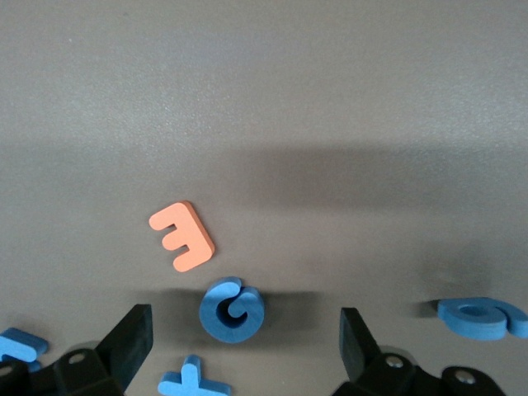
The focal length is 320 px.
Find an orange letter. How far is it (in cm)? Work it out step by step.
Pixel: (190, 234)
Edges: (166, 208), (199, 264)
Size in pixels = √((199 − 166)² + (264 − 208)²) = 65 px
True size ≈ 3.1 cm
Depth = focal length × true size / size in pixels = 320 × 3.1 / 65 = 15.3 cm
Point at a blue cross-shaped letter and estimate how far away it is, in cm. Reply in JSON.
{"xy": [175, 384], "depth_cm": 16.8}
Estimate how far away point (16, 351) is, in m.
0.17
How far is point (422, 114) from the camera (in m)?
0.15
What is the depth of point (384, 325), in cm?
16.6
